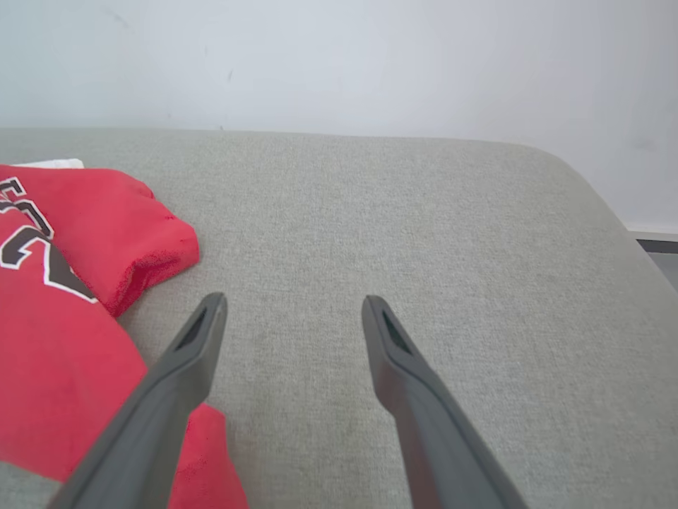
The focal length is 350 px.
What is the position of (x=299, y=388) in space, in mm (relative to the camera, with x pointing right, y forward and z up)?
(-23, 202, -78)

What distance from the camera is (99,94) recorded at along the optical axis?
1.747 feet

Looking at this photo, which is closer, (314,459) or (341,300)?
(314,459)

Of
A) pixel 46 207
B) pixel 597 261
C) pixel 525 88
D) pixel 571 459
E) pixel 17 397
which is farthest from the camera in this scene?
pixel 525 88

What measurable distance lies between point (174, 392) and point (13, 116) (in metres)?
0.784

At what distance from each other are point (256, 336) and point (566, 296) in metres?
0.234

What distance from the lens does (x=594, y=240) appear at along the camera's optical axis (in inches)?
13.39

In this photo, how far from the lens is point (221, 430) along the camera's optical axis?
0.572 ft

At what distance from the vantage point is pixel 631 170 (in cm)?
69.0

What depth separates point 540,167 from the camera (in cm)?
42.6

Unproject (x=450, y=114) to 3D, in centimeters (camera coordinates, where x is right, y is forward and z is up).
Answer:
(18.1, 59.4, 23.1)

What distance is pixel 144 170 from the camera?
0.322m

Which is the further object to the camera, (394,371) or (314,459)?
(314,459)

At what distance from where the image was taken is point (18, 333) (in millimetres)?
171

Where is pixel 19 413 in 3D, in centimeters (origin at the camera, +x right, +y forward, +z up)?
(-16.1, 15.3, -8.1)

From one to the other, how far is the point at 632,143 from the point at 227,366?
772mm

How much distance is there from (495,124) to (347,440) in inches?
23.09

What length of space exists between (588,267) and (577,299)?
4.6 centimetres

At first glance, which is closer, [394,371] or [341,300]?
[394,371]

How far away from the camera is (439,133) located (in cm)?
61.9

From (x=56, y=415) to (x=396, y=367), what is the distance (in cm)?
18.1

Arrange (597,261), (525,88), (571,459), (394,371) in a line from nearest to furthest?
(394,371) → (571,459) → (597,261) → (525,88)

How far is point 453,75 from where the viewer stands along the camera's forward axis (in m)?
0.547
